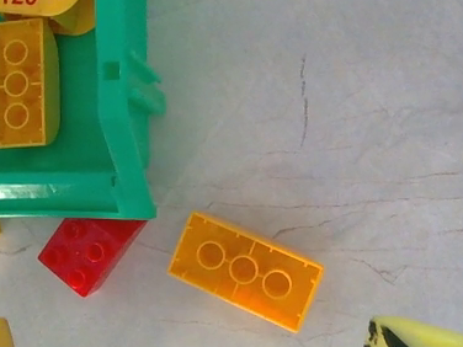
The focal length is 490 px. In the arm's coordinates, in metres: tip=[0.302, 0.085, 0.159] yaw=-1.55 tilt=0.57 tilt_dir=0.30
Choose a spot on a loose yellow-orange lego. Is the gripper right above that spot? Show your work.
Loose yellow-orange lego: at (247, 271)
Spot straight below the gripper: (236, 262)
Offset right in the image: about 0.005 m
Offset up in the image: about -0.003 m
Image right, in the arm's axes = (cos(yaw), sin(yaw)) = (cos(-1.55), sin(-1.55)) = (0.021, -1.000)
Image up, in the arm's axes = (-sin(yaw), cos(yaw)) = (1.000, 0.021)
Move = offset right * image right + offset up * image up = 0.005 * (0.021, -1.000) + (-0.003) * (1.000, 0.021) = (-0.003, -0.005) m
New position = tip + move = (0.302, 0.085) + (-0.003, -0.005) = (0.299, 0.080) m
Distance to move = sqrt((-0.003)^2 + (-0.005)^2) = 0.006 m
Lined up (within 0.02 m)? 0.006 < 0.02, so yes
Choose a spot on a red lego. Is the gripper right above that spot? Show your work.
Red lego: at (91, 251)
Spot straight below the gripper: (236, 262)
Offset right in the image: about -0.069 m
Offset up in the image: about 0.004 m
Image right, in the arm's axes = (cos(yaw), sin(yaw)) = (cos(-1.55), sin(-1.55)) = (0.021, -1.000)
Image up, in the arm's axes = (-sin(yaw), cos(yaw)) = (1.000, 0.021)
Move = offset right * image right + offset up * image up = -0.069 * (0.021, -1.000) + 0.004 * (1.000, 0.021) = (0.003, 0.069) m
New position = tip + move = (0.302, 0.085) + (0.003, 0.069) = (0.305, 0.154) m
Distance to move = sqrt(0.003^2 + 0.069^2) = 0.069 m
Lined up (within 0.02 m)? 0.069 >= 0.02, so no
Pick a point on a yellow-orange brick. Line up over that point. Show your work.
Yellow-orange brick: at (17, 82)
Spot straight below the gripper: (236, 262)
Offset right in the image: about -0.108 m
Offset up in the image: about 0.089 m
Image right, in the arm's axes = (cos(yaw), sin(yaw)) = (cos(-1.55), sin(-1.55)) = (0.021, -1.000)
Image up, in the arm's axes = (-sin(yaw), cos(yaw)) = (1.000, 0.021)
Move = offset right * image right + offset up * image up = -0.108 * (0.021, -1.000) + 0.089 * (1.000, 0.021) = (0.087, 0.110) m
New position = tip + move = (0.302, 0.085) + (0.087, 0.110) = (0.389, 0.195) m
Distance to move = sqrt(0.087^2 + 0.110^2) = 0.140 m
Lined up already (within 0.02 m)? 0.140 >= 0.02, so no
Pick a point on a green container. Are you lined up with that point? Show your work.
Green container: at (120, 48)
Spot straight below the gripper: (236, 262)
Offset right in the image: about -0.036 m
Offset up in the image: about 0.083 m
Image right, in the arm's axes = (cos(yaw), sin(yaw)) = (cos(-1.55), sin(-1.55)) = (0.021, -1.000)
Image up, in the arm's axes = (-sin(yaw), cos(yaw)) = (1.000, 0.021)
Move = offset right * image right + offset up * image up = -0.036 * (0.021, -1.000) + 0.083 * (1.000, 0.021) = (0.082, 0.038) m
New position = tip + move = (0.302, 0.085) + (0.082, 0.038) = (0.384, 0.123) m
Distance to move = sqrt(0.082^2 + 0.038^2) = 0.090 m
Lined up (within 0.02 m)? 0.090 >= 0.02, so no
